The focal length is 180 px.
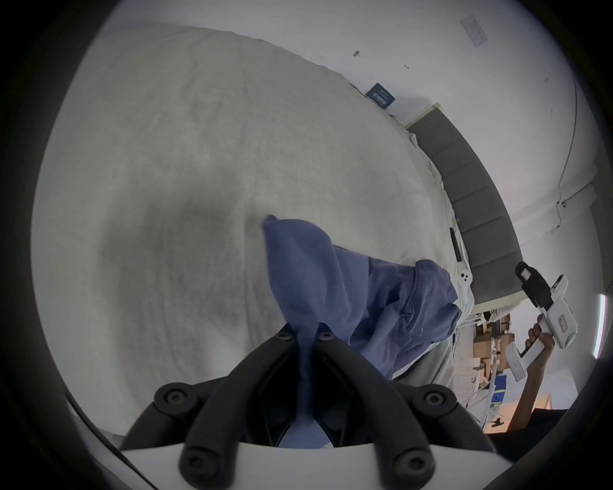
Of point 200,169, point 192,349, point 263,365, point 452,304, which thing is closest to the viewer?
point 263,365

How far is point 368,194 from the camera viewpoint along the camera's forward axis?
0.985 ft

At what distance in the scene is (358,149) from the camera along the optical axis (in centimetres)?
33.8

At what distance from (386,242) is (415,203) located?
9.79 inches

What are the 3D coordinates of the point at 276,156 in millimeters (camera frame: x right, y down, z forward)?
(-38, -110, 204)

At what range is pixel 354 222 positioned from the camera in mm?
251

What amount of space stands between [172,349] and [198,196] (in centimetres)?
12.7

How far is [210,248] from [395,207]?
34.9 centimetres

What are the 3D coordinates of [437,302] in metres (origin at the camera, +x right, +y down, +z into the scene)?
(0.243, 0.106, 0.269)

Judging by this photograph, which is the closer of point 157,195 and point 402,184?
point 157,195

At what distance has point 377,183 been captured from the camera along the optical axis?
33.3 cm

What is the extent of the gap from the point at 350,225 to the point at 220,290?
184 millimetres

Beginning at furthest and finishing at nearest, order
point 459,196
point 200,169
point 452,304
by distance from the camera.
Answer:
point 459,196, point 452,304, point 200,169

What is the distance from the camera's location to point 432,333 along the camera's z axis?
0.788 feet

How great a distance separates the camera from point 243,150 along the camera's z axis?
0.179 m

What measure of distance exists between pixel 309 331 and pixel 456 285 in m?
0.670

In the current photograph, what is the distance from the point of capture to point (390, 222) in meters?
0.316

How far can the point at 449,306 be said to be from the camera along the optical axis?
282 millimetres

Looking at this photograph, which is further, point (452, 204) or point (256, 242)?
point (452, 204)

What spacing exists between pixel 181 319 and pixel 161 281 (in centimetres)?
3.2

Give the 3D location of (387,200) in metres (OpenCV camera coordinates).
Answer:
(0.162, -0.091, 0.335)

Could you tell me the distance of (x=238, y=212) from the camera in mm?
157

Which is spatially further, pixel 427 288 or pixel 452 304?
pixel 452 304
